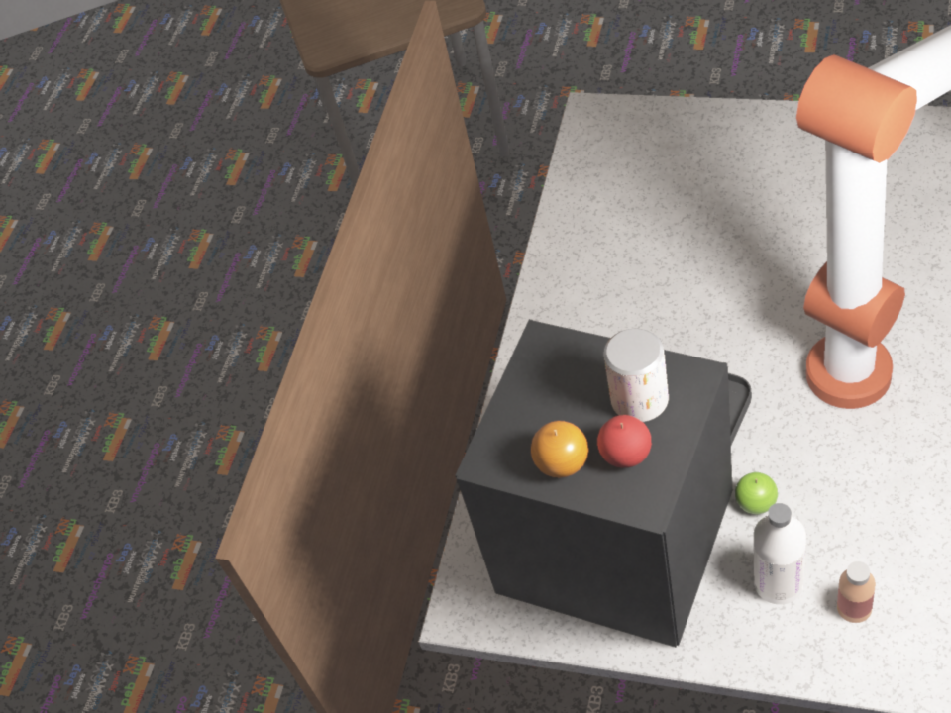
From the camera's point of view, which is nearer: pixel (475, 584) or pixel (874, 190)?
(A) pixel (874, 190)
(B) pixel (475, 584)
A
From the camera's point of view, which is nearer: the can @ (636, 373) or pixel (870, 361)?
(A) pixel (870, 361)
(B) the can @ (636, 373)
B
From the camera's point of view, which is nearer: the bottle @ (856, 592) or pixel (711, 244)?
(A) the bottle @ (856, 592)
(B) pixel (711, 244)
A
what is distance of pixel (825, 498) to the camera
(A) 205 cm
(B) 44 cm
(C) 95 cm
A
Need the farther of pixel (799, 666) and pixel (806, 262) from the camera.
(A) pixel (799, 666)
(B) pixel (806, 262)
B
